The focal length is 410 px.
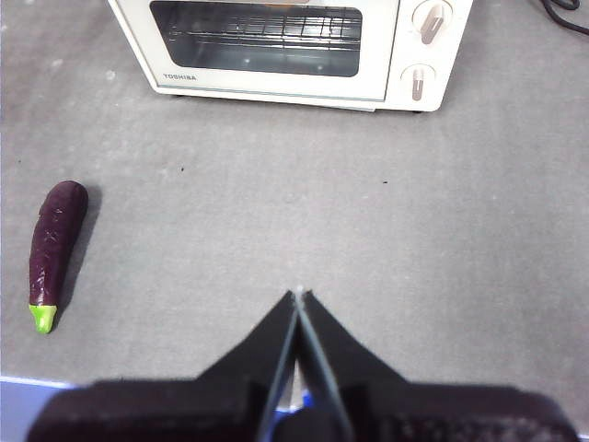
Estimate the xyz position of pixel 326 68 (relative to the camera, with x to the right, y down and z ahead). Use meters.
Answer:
(0.028, -0.173, 0.477)

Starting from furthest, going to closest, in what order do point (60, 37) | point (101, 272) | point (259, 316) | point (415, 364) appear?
point (60, 37) → point (101, 272) → point (259, 316) → point (415, 364)

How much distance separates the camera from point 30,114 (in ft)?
1.872

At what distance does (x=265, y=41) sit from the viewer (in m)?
0.463

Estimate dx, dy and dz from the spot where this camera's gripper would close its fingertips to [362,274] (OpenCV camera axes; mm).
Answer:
(64, 33, 309)

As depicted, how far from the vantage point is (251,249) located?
1.516ft

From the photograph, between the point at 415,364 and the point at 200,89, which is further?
the point at 200,89

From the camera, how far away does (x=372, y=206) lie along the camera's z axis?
480mm

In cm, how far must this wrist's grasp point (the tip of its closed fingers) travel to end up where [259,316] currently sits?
30.6

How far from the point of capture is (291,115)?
54.9cm

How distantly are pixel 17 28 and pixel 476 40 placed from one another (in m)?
0.709

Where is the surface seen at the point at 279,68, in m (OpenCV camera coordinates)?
(-0.027, -0.177, 0.488)

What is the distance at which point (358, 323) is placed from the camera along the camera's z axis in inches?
16.47

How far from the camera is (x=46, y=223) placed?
44.0 cm

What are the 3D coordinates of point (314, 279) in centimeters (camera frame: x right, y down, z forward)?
(1.3, 6.4, 44.2)

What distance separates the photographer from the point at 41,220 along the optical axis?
1.453 feet

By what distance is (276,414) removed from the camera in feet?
0.284

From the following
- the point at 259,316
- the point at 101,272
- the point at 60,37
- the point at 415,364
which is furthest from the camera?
the point at 60,37

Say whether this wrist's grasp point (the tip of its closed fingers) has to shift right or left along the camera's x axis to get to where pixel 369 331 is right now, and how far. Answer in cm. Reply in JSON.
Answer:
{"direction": "right", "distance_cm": 6.8}

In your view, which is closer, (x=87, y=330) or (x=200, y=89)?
(x=87, y=330)

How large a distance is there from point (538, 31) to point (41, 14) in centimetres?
77.1

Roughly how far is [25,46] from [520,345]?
782 millimetres

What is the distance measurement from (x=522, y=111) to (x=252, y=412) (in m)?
0.580

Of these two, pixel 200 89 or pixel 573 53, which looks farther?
pixel 573 53

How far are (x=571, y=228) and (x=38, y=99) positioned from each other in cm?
69.9

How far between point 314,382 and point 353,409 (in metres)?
0.035

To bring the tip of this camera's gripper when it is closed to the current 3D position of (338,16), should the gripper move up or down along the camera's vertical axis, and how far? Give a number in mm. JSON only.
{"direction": "up", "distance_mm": 228}
